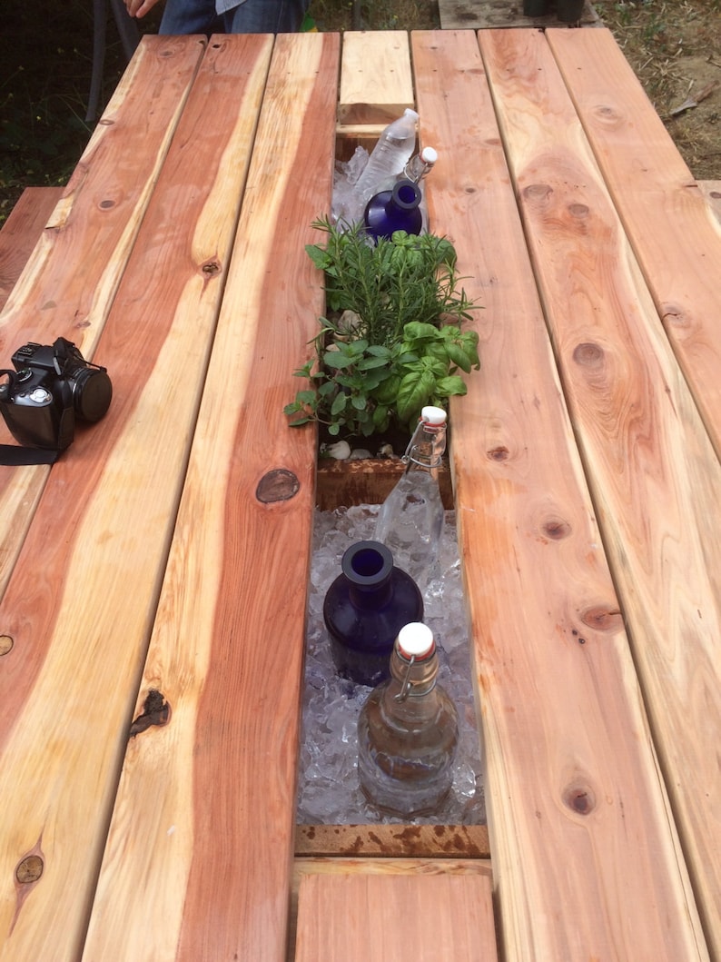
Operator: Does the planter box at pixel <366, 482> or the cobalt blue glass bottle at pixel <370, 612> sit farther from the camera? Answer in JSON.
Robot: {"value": "planter box"}
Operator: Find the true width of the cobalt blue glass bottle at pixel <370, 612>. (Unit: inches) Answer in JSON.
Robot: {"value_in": 3.2}
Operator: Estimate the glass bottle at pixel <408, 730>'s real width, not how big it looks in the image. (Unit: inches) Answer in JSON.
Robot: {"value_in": 3.1}
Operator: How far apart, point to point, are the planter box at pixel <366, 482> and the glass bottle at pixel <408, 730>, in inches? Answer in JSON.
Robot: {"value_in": 11.6}
